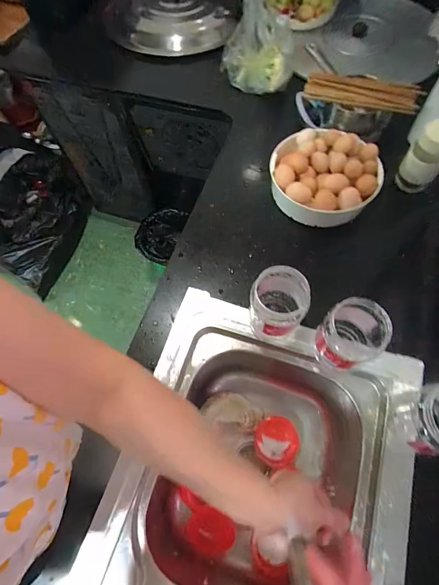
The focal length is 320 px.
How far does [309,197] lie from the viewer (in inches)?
24.93

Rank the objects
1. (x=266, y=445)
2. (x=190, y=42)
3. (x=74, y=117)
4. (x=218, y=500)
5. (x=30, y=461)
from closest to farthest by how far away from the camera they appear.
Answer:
(x=30, y=461) < (x=218, y=500) < (x=266, y=445) < (x=190, y=42) < (x=74, y=117)

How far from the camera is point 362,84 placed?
2.250 feet

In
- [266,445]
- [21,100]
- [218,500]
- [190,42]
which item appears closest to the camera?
[218,500]

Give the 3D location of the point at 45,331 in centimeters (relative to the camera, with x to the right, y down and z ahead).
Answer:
(-12.9, 2.9, 24.0)

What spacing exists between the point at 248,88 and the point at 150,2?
0.403 m

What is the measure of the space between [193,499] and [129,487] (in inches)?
5.99

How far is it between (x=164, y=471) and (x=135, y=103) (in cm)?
94.3

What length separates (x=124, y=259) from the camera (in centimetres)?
154.3

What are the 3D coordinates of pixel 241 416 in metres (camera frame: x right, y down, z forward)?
(0.046, 0.260, 0.674)

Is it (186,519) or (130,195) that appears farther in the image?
(130,195)

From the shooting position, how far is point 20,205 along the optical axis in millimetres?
1502

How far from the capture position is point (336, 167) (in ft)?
2.112

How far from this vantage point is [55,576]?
0.476m

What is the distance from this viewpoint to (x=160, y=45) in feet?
2.984

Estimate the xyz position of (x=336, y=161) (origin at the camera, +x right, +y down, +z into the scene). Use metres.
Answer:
(0.233, -0.262, 0.646)

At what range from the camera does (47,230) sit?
148.6 cm

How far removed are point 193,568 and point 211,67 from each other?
109.7cm

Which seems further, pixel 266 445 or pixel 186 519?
pixel 266 445

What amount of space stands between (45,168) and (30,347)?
4.901 ft

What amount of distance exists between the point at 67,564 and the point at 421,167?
0.908m

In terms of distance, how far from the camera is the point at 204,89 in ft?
2.846
